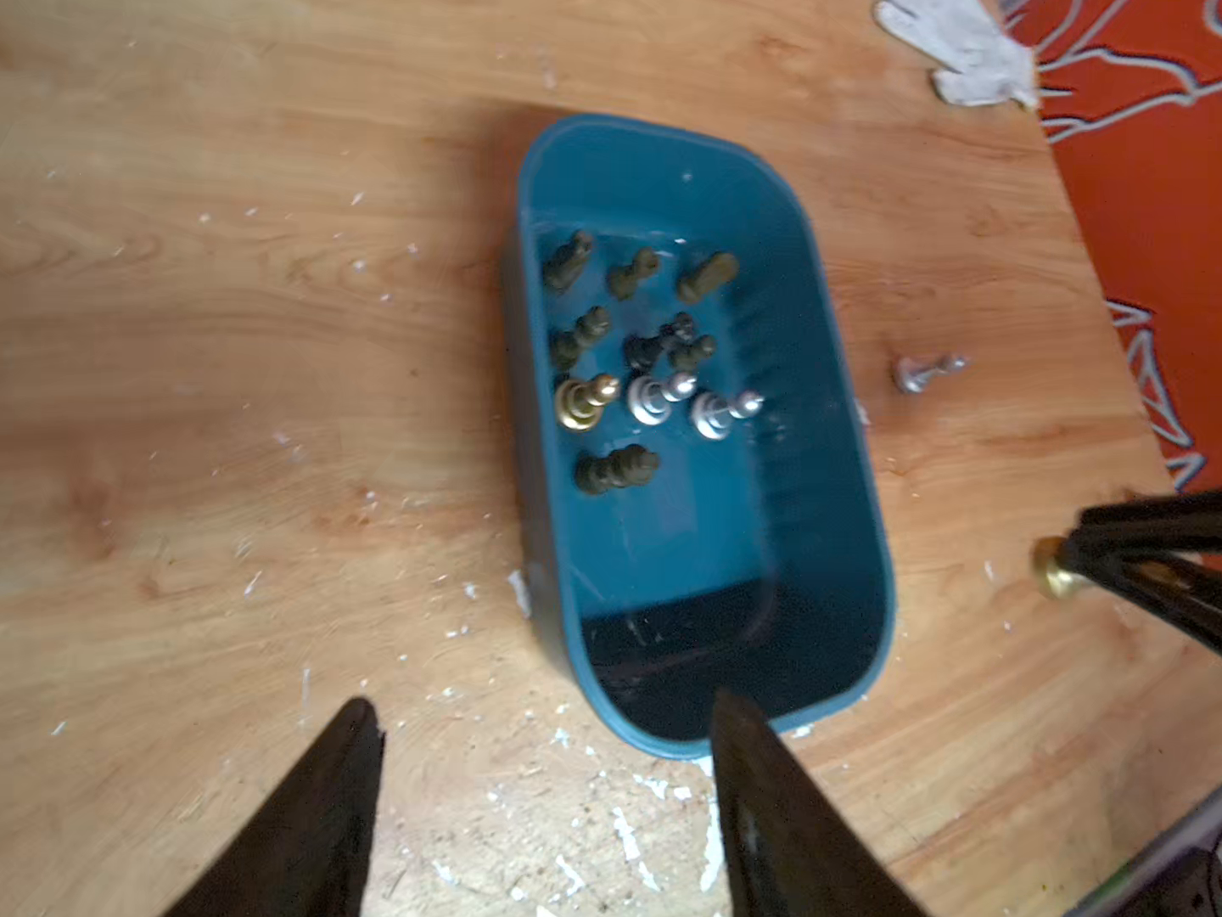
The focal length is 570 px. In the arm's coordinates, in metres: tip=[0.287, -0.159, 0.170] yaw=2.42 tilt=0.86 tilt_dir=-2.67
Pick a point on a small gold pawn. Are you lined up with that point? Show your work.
Small gold pawn: pixel (719, 269)
Going straight down, the gripper lands at: (384, 651)
Gap right in the picture: about 0.155 m
Gap up in the picture: about 0.175 m
Picture right, in the arm's axes = (cos(yaw), sin(yaw)) = (cos(2.42), sin(2.42)) = (-0.751, 0.661)
Picture up, in the arm's axes = (-sin(yaw), cos(yaw)) = (-0.661, -0.751)
Move = gap right * picture right + gap up * picture up = 0.155 * (-0.751, 0.661) + 0.175 * (-0.661, -0.751) = (-0.232, -0.029) m
Goal = tip + move = (0.287, -0.159) + (-0.232, -0.029) = (0.055, -0.188) m
Length of the move = sqrt((-0.232)^2 + (-0.029)^2) = 0.234 m
Lined up (within 0.02 m)? 0.234 >= 0.02, so no
